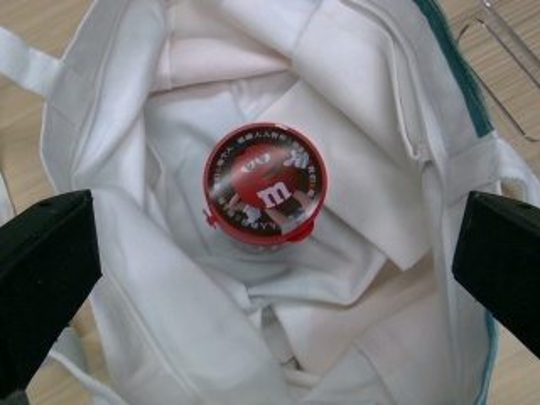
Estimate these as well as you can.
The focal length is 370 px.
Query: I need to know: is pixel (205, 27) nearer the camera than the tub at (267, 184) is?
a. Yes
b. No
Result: b.
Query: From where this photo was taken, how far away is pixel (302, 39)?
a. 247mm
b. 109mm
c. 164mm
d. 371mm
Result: a.
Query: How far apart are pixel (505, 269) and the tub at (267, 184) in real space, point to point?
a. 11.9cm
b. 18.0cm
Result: a.
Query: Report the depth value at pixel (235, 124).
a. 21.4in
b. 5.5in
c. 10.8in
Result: c.
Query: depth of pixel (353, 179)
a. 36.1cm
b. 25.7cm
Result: b.
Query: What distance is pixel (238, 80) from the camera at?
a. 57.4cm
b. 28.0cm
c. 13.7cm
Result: b.
